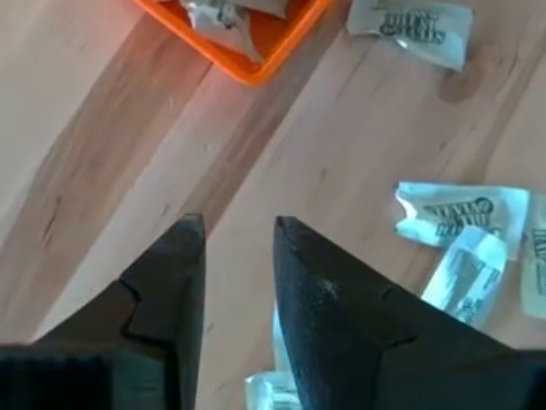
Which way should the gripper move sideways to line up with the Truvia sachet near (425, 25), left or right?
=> Right.
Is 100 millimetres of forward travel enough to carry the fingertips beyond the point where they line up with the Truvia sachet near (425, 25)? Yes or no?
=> No.
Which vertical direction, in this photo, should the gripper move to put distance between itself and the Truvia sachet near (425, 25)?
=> Down.
